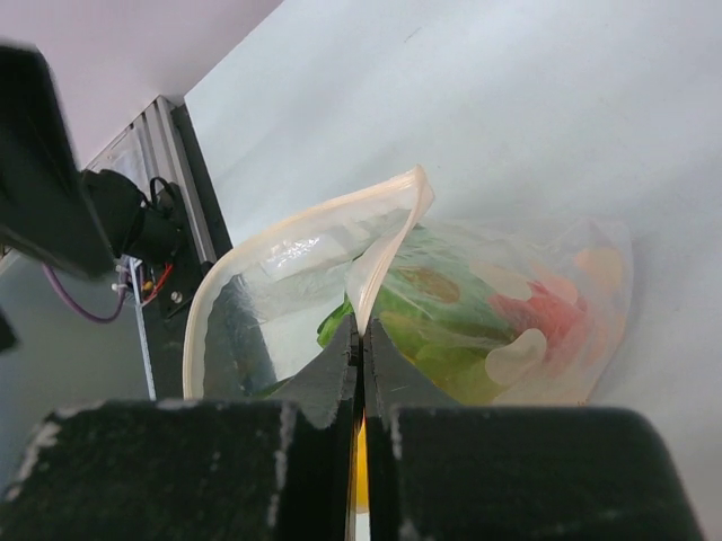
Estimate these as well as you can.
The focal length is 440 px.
farther object (the point at (304,51) | the point at (607,60)): the point at (304,51)
the point at (344,162) z distance from camera: 0.49 metres
more remote of the point at (113,373) and the point at (678,17): the point at (113,373)
distance camera to the point at (568,304): 0.33 metres
the point at (607,60) to the point at (666,162) straight line: 0.11 metres
the point at (344,162) → the point at (568,304) length: 0.28 metres
camera depth of the point at (666,162): 0.33 metres
direct distance the point at (678,17)–the point at (304,51): 0.42 metres
